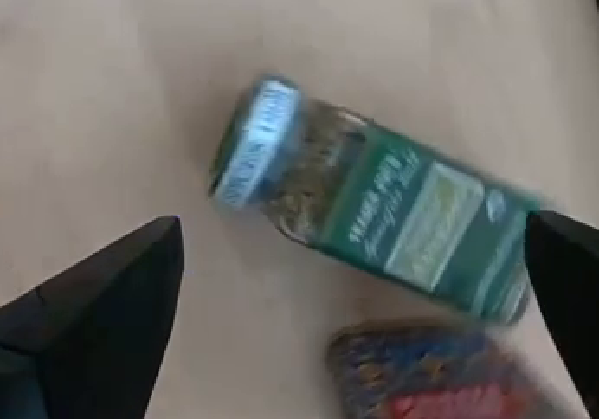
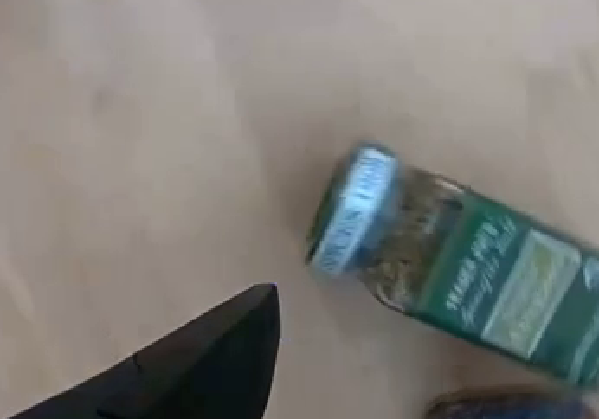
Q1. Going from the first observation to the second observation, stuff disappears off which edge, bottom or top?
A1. bottom

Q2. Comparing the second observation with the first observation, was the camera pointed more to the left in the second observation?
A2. yes

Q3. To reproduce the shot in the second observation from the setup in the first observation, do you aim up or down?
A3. up

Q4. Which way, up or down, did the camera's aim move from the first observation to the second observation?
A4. up

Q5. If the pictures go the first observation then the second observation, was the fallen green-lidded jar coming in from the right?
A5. no

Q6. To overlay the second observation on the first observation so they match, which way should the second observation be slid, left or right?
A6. left

